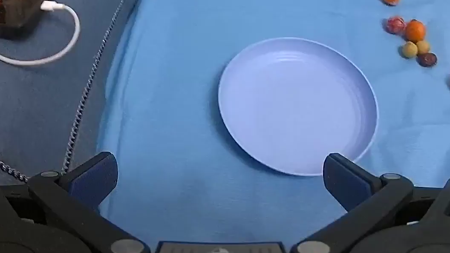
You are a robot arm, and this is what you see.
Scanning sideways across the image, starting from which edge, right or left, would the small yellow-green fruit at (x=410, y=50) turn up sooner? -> Right
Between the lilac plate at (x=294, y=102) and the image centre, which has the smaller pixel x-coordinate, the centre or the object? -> The centre
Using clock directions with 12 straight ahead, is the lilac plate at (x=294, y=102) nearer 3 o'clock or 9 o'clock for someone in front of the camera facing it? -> 9 o'clock
